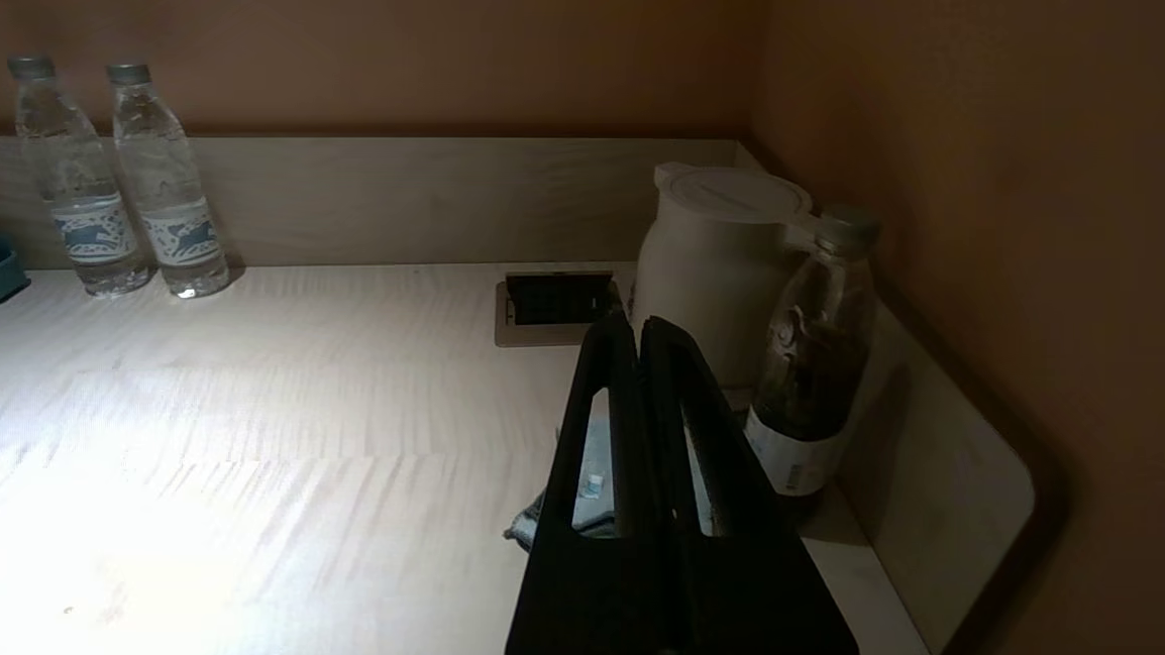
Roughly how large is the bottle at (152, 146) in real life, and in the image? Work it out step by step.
Real size: about 22.9 cm
Edge pixels: (127, 64), (198, 295)
Size in pixels = sqrt((198 - 127)^2 + (295 - 64)^2) = 242 px
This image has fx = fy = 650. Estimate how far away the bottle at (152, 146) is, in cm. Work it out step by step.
Distance from the camera = focal length * real size / size in pixels = 650 * 22.9 / 242 = 61.5 cm
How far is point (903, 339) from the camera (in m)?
0.418
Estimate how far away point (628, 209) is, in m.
0.755
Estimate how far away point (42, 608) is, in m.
0.404
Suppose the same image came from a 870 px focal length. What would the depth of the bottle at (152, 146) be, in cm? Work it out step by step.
Distance from the camera = focal length * real size / size in pixels = 870 * 22.9 / 242 = 82.3 cm
